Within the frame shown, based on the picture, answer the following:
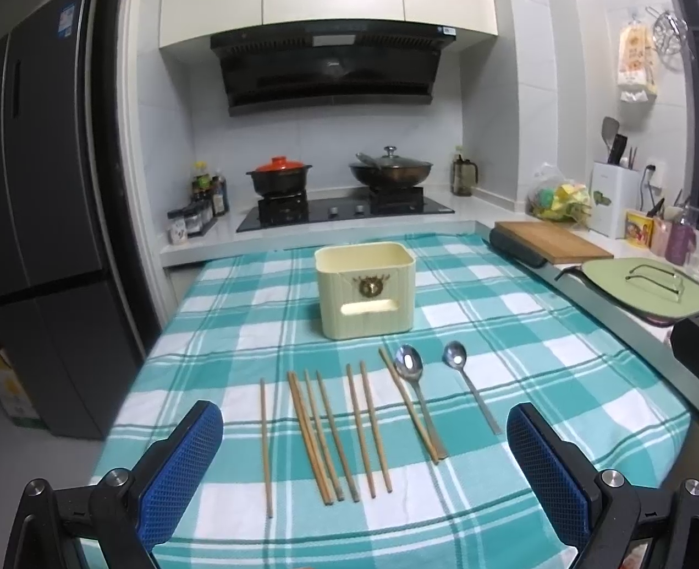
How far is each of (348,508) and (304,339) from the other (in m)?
0.33

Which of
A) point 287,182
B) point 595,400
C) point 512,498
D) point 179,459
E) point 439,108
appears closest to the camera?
point 179,459

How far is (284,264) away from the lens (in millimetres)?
910

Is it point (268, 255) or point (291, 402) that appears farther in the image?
point (268, 255)

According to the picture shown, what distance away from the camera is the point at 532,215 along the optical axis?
1.10 meters

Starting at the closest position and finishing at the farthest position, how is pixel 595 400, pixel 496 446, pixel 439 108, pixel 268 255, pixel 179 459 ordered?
pixel 179 459 → pixel 496 446 → pixel 595 400 → pixel 268 255 → pixel 439 108

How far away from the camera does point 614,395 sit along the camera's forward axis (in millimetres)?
362

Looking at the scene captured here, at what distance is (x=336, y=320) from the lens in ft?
1.80

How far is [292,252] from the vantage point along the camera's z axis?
991 millimetres

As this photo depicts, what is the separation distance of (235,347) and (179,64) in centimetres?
124.2

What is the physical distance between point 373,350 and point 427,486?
26.0 centimetres

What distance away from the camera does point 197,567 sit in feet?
0.68

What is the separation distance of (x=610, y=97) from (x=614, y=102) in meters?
0.02

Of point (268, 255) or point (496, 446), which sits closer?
point (496, 446)

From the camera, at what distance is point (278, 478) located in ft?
1.05

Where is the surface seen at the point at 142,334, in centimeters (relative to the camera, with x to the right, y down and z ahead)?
(-69.1, 15.3, 97.5)

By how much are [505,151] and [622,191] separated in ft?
1.58

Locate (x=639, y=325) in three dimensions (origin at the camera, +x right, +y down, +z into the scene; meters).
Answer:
(0.489, 0.060, 0.416)

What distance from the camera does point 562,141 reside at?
1.01m

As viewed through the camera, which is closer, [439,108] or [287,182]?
[287,182]

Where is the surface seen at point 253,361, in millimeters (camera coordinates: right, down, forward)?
(-155, 122, 522)

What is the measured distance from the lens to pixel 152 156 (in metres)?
0.90

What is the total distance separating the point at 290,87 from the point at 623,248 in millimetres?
1328
